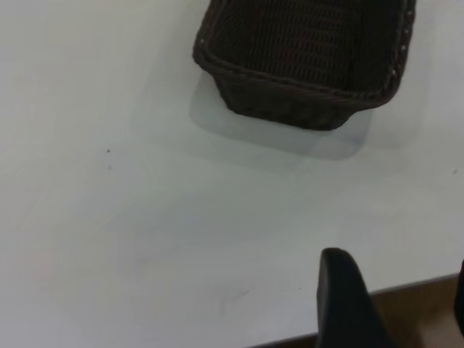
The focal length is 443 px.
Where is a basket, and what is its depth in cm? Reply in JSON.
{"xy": [308, 65], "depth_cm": 53.0}
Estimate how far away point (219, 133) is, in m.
0.509
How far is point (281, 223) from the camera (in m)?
0.460
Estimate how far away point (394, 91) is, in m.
0.413
